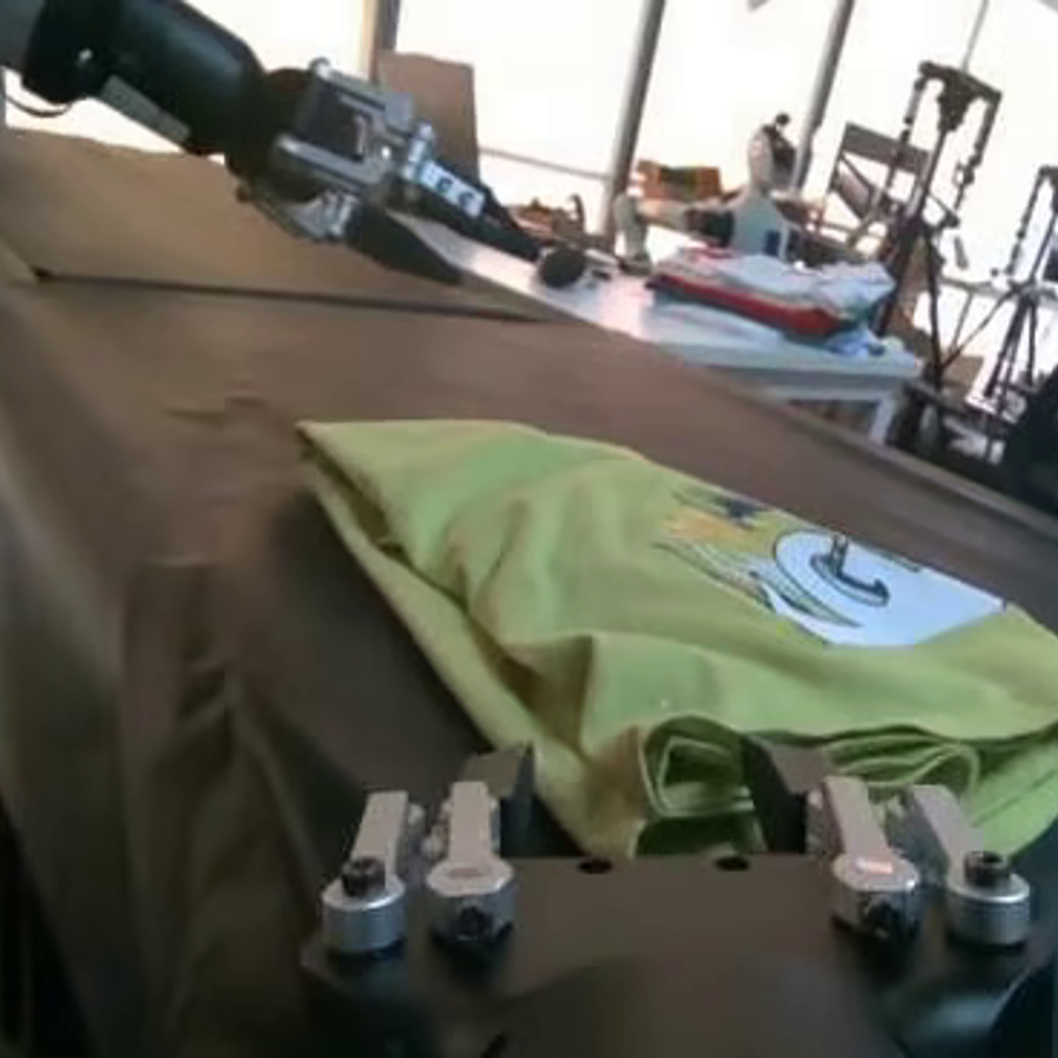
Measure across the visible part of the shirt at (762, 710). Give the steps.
True size: about 24.6 cm
Opposite edges: (348, 549), (1050, 822)
Size in pixels = sqrt((1050 - 348)^2 + (822 - 549)^2) = 753 px
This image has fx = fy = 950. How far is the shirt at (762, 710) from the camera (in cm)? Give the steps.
Depth = focal length * true size / size in pixels = 950 * 24.6 / 753 = 31.0 cm
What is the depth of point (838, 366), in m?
1.218
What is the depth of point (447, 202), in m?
0.364
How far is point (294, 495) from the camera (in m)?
0.405
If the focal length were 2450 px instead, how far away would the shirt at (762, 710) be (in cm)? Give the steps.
Depth = focal length * true size / size in pixels = 2450 * 24.6 / 753 = 80.0 cm
